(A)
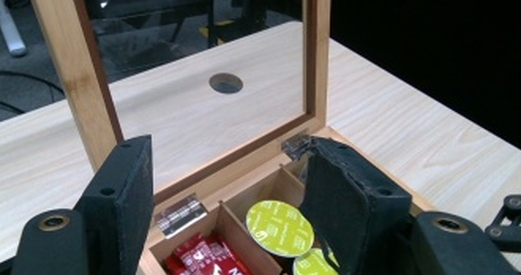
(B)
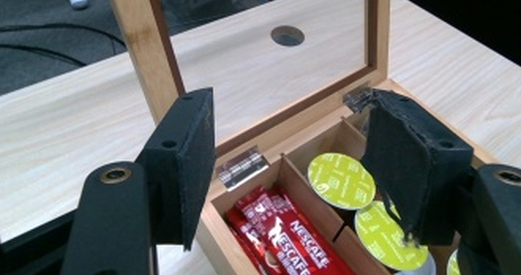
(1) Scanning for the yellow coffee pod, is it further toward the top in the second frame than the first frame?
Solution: Yes
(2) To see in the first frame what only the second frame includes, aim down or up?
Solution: Down
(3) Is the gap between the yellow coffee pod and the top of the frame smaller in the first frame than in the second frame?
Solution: No
